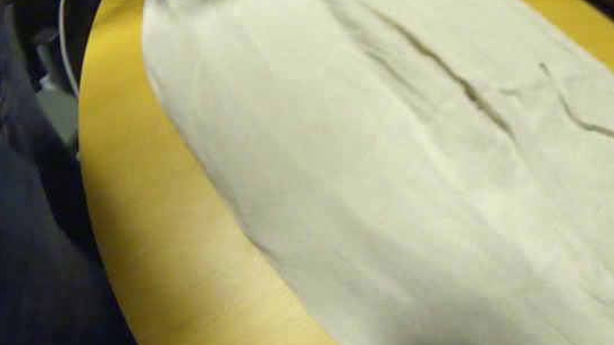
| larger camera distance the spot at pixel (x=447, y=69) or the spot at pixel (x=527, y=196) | The spot at pixel (x=447, y=69). |
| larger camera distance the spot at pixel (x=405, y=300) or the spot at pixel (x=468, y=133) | The spot at pixel (x=468, y=133). |
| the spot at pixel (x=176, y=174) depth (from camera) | 23.3 centimeters. |
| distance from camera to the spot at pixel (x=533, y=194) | 20.4 centimeters. |
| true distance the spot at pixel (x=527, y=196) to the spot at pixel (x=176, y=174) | 23.1 centimeters. |
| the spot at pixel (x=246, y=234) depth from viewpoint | 20.4 centimeters. |
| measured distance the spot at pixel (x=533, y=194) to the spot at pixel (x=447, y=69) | 13.7 centimeters. |
